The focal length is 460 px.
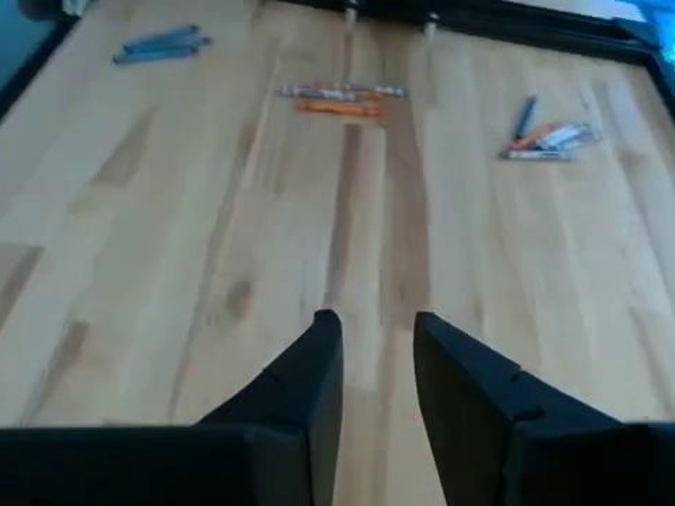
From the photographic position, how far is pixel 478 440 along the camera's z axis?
6.9 centimetres

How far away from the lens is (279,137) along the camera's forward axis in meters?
0.455

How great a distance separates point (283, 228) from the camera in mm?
393

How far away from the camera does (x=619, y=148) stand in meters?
0.517

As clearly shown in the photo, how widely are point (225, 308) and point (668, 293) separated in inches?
15.37

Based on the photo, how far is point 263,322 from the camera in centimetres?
34.2

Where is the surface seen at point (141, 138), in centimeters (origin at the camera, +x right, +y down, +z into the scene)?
(-18.6, -10.9, 43.2)

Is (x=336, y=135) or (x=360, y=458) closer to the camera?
(x=360, y=458)

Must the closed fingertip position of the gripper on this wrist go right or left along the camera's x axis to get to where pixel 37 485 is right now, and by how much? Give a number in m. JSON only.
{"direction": "left", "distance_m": 0.035}

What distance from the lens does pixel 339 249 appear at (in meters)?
0.388

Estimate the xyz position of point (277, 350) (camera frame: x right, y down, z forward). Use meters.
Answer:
(-0.043, 0.071, 0.331)

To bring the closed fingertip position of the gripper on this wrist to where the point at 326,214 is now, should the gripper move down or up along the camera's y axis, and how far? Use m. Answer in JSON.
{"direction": "up", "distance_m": 0.053}

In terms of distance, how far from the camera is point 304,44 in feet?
1.811

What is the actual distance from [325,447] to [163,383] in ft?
0.884

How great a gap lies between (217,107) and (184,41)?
11.8 cm

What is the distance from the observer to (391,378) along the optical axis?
12.99 inches

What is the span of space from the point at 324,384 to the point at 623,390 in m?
0.368

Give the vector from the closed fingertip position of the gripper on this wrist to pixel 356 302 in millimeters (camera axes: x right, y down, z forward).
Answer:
(3, 21, 252)

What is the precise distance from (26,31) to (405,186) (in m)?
0.446

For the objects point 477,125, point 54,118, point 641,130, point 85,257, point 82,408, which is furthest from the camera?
point 641,130

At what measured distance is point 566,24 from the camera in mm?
639

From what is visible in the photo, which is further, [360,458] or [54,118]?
[54,118]

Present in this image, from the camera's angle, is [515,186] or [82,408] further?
[515,186]

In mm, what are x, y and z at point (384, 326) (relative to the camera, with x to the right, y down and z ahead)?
(37, 57, 352)

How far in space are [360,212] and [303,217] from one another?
2.08 inches

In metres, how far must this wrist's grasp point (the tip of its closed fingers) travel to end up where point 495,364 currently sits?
0.036

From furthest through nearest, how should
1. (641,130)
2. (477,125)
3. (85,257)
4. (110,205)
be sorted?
(641,130) → (477,125) → (110,205) → (85,257)
